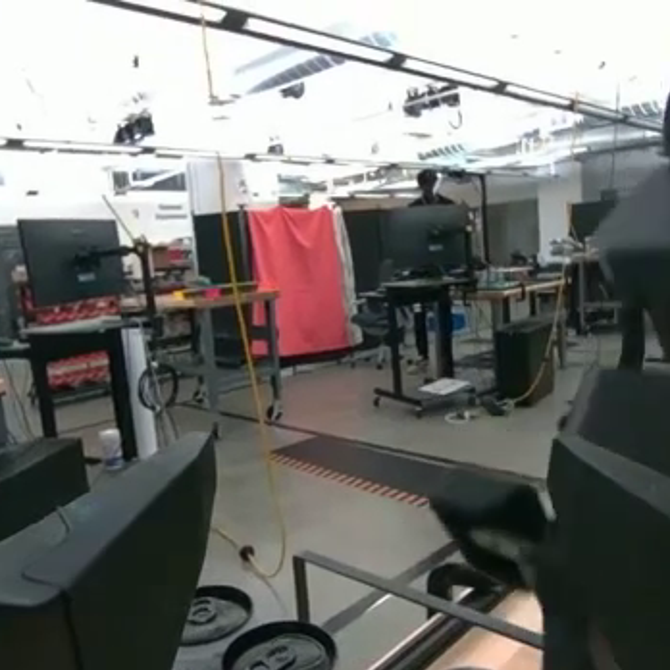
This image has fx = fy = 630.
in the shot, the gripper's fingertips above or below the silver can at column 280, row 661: above
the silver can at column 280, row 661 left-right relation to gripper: left
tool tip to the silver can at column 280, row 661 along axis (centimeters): 12.3
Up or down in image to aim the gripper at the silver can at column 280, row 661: down
